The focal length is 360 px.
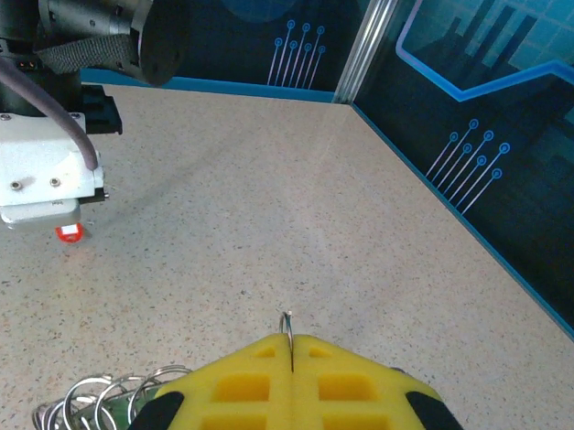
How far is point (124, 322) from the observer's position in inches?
12.79

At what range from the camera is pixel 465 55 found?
0.64 metres

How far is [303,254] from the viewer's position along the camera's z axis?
452mm

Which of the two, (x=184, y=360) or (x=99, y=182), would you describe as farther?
(x=184, y=360)

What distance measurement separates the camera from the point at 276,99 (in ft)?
2.52

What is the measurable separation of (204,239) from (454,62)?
1.845ft

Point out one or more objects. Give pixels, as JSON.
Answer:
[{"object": "red tag", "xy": [70, 232]}, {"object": "thin metal ring", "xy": [287, 319]}]

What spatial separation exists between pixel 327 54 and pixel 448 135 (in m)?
0.34

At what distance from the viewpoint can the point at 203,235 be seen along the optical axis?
428mm

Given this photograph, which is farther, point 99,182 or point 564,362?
point 564,362

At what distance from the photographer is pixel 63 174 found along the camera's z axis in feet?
0.74

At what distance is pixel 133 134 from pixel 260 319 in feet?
1.14

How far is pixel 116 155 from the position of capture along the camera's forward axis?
1.605 ft

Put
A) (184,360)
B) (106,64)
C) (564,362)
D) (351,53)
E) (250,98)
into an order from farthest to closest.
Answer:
(351,53)
(250,98)
(564,362)
(184,360)
(106,64)

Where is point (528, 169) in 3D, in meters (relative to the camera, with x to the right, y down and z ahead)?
(0.379, -0.071, 0.557)

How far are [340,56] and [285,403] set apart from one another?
90.1 cm

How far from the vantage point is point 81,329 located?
30.9cm

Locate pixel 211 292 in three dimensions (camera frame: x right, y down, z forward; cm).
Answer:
(-7.9, 8.1, 37.5)
